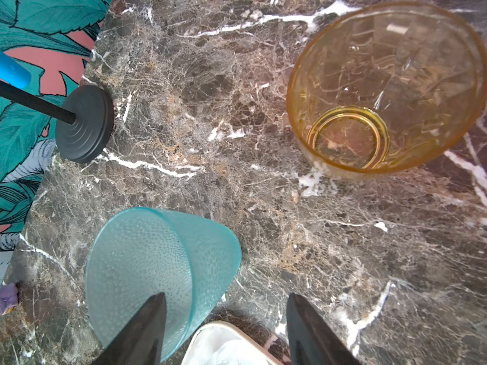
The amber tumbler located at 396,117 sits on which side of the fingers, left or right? right
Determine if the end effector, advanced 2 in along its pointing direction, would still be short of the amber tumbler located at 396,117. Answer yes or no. yes
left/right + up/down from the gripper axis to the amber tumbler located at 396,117 right by 5.8 in, up by 2.4 in
